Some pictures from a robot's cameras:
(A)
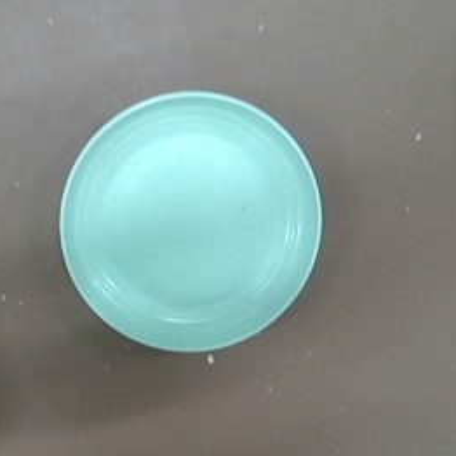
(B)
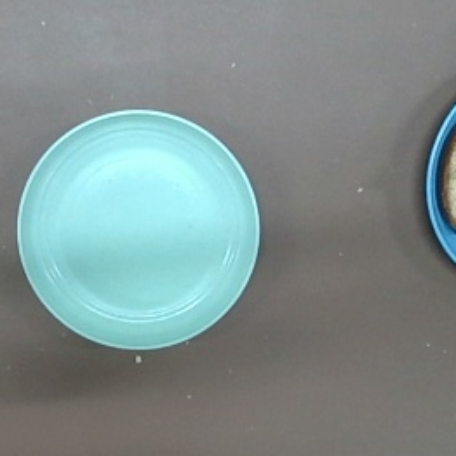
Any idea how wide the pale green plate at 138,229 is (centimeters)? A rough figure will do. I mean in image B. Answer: 20
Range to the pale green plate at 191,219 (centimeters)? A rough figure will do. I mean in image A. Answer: 53
